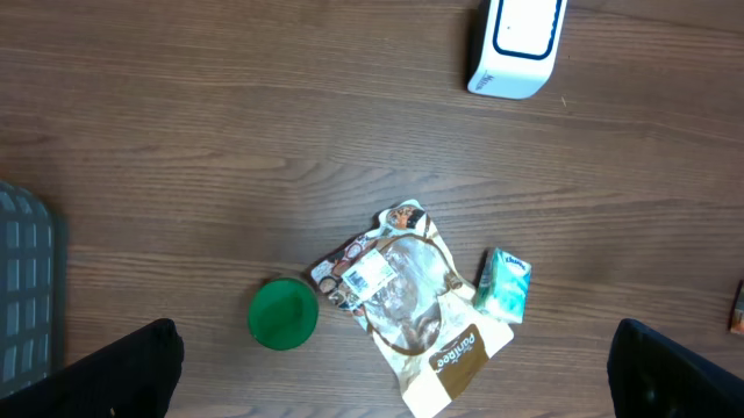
[request] What's the grasp width for the soft teal-and-white plastic-wrapped packet?
1. 5.4 centimeters
2. 2.7 centimeters
[reply] 1
[request] Straight-line distance, the soft teal-and-white plastic-wrapped packet at <507, 272> to the grey basket at <31, 230>?
1. 95.2 centimeters
2. 373.5 centimeters
3. 48.1 centimeters
4. 188.6 centimeters
[reply] 3
[request] the depth at the grey basket?
1. 140.5 centimeters
2. 34.4 centimeters
3. 284.1 centimeters
4. 69.5 centimeters
[reply] 2
